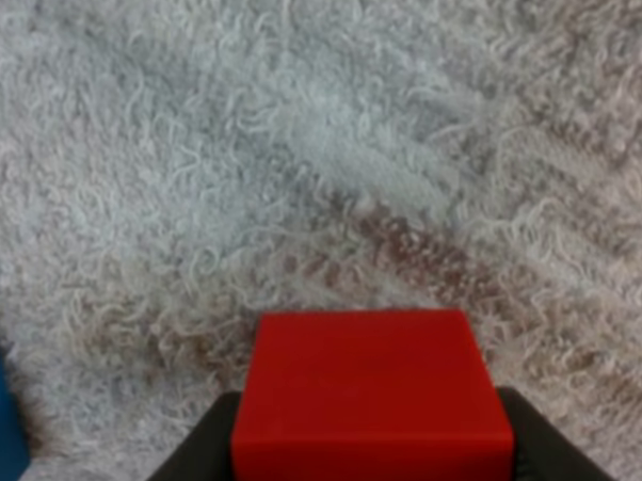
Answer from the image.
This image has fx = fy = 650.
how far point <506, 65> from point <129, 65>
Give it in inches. 2 inches
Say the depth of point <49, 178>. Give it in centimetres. 11 centimetres
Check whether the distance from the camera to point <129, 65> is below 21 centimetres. Yes
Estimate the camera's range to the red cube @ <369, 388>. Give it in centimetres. 9 centimetres
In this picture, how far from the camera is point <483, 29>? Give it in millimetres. 98 millimetres
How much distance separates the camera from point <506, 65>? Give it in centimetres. 10 centimetres
